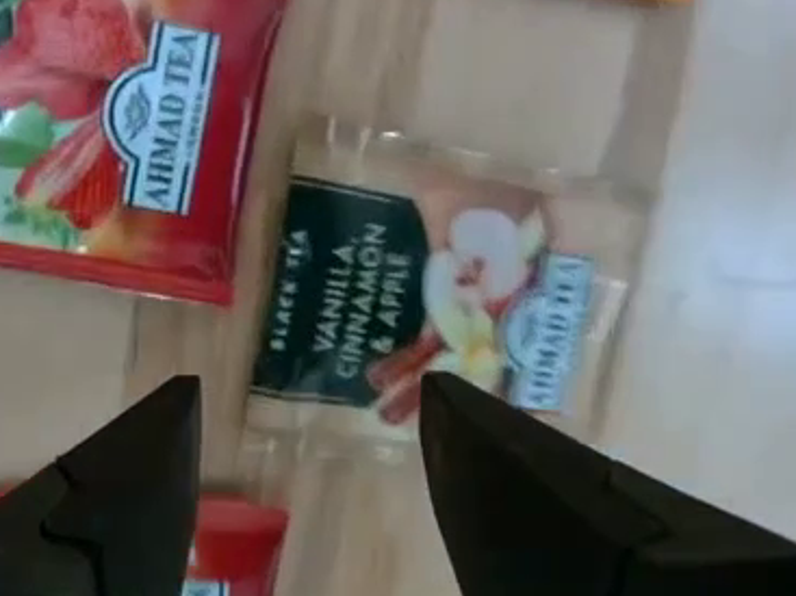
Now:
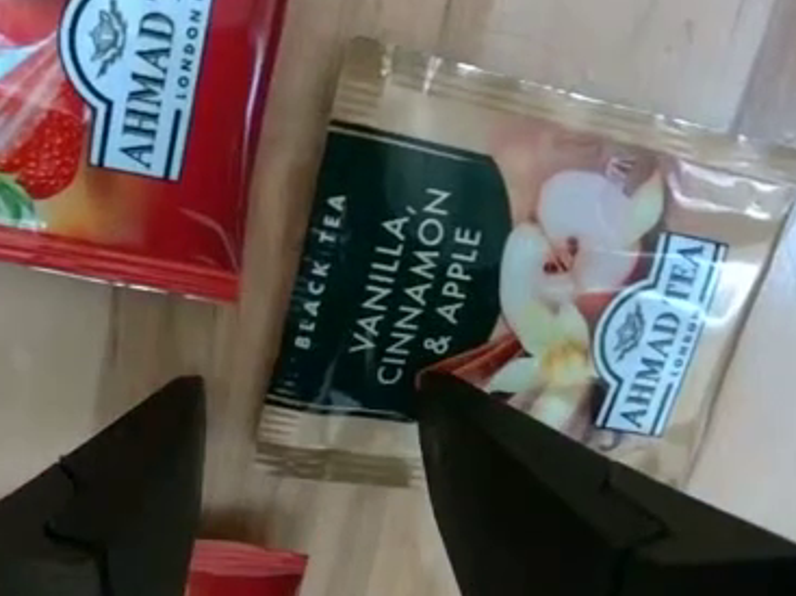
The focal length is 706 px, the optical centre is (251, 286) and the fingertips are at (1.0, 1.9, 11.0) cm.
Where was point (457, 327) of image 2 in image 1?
[396, 330]
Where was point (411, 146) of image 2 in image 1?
[351, 192]
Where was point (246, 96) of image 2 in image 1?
[236, 154]
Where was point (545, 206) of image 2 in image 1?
[455, 236]
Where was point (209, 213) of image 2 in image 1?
[210, 240]
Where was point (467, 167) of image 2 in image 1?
[394, 208]
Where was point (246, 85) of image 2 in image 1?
[236, 146]
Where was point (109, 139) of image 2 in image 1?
[137, 185]
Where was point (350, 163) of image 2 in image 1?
[307, 206]
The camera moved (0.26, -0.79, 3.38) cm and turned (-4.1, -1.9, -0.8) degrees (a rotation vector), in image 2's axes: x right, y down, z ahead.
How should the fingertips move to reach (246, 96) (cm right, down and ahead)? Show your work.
In image 1: (236, 154)
Lens distortion: small
Without the rotation = (236, 154) rotated by (4.1, 1.9, 0.8) degrees = (262, 101)
Shift in x = 262 - 246 = 16 px
Pixels from centre = 262 - 251 = 11 px
Depth = (focal length * move right - pixels from centre * move ahead) / shift = (706 * 0.26 - 11 * 3.38) / 16 = (183.56 - 37.18) / 16 = 146.38 / 16 = 9.1 cm
Right of the camera = (x - centre x) * depth / focal length = (246 - 251) * 9.1 / 706 = -0.1 cm
Down from the camera = (y - centre y) * depth / focal length = (96 - 286) * 9.1 / 706 = -2.4 cm
From the fingertips = (right, down, depth) - fingertips = (-0.1, -2.4, 9.1) - (1.0, 1.9, 11.0) = (-1.1, -4.3, -1.9) cm
Is that point where the fingertips would close? no
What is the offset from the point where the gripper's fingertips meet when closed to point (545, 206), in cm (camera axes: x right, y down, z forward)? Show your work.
In image 1: (455, 236)
Lens distortion: small
Without the rotation = (455, 236) rotated by (4.1, 1.9, 0.8) degrees = (483, 187)
Shift in x = 483 - 545 = -62 px
Pixels from centre = 483 - 251 = 232 px
Depth = (focal length * move right - pixels from centre * move ahead) / shift = (706 * 0.26 - 232 * 3.38) / (-62) = (183.56 - 784.16) / (-62) = -600.6 / (-62) = 9.7 cm
Right of the camera = (x - centre x) * depth / focal length = (545 - 251) * 9.7 / 706 = 4.0 cm
Down from the camera = (y - centre y) * depth / focal length = (206 - 286) * 9.7 / 706 = -1.1 cm
From the fingertips = (right, down, depth) - fingertips = (4.0, -1.1, 9.7) - (1.0, 1.9, 11.0) = (3.0, -3.0, -1.3) cm
Is that point where the fingertips would close? no
